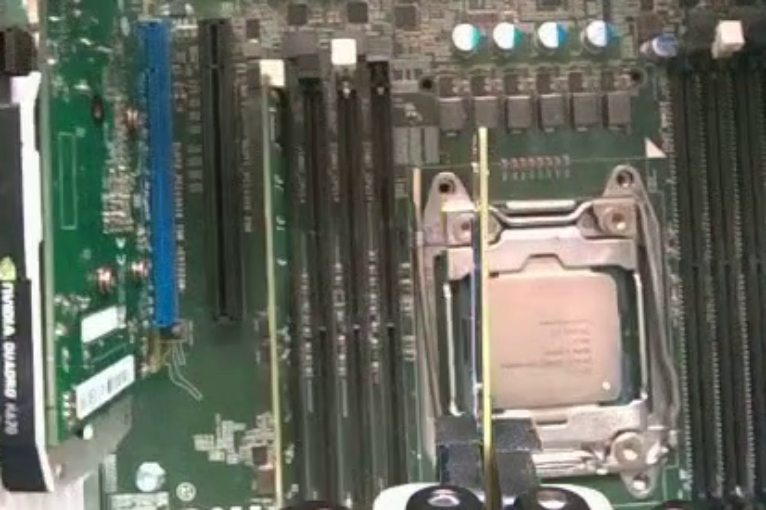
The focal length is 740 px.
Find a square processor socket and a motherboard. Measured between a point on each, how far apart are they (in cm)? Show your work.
Square processor socket: at (553, 314), depth: about 22.1 cm
Motherboard: at (277, 177), depth: about 22.2 cm
Gap in the image plane: about 9.3 cm
Depth gap = 22.2 - 22.1 = 0.1 cm
Distance = sqrt(gap in the image plane^2 + depth gap^2) = sqrt(9.3^2 + 0.1^2) = 9.3 cm
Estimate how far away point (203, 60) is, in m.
0.216
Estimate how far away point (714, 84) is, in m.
0.231
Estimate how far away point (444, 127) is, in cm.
22.2
